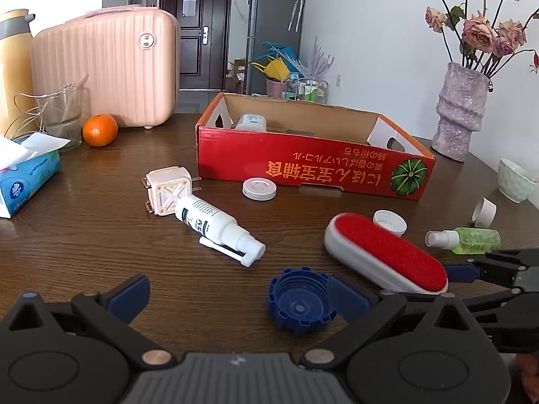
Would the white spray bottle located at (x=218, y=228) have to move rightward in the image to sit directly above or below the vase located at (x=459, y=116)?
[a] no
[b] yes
[b]
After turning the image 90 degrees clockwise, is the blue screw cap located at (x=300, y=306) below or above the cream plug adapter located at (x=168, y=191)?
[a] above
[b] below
[b]
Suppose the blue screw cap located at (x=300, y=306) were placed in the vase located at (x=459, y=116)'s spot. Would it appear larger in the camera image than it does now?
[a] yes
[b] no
[b]
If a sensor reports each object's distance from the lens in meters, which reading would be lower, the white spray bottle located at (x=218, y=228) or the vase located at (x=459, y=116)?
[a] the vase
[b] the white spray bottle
[b]
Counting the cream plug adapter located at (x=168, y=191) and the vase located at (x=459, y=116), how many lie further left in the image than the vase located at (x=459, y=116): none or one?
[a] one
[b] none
[a]
